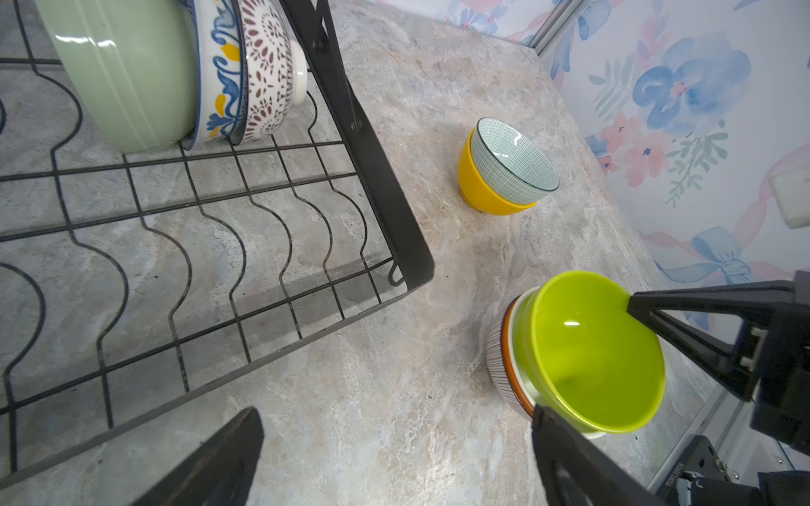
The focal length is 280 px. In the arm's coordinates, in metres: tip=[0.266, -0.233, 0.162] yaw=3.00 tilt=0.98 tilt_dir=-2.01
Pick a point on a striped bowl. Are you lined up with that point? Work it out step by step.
Striped bowl: at (498, 353)
Going straight down, the gripper lands at: (323, 409)
Offset right in the image: about 0.131 m
Offset up in the image: about 0.038 m
Image right, in the arm's axes = (cos(yaw), sin(yaw)) = (cos(3.00), sin(3.00)) = (-0.990, 0.141)
Image up, in the arm's axes = (-sin(yaw), cos(yaw)) = (-0.141, -0.990)
Move = offset right * image right + offset up * image up = 0.131 * (-0.990, 0.141) + 0.038 * (-0.141, -0.990) = (-0.135, -0.019) m
Target = tip + move = (0.266, -0.233) + (-0.135, -0.019) = (0.131, -0.252) m
Length of the move = sqrt((-0.135)^2 + (-0.019)^2) = 0.136 m
Lined up (within 0.02 m)? 0.136 >= 0.02, so no
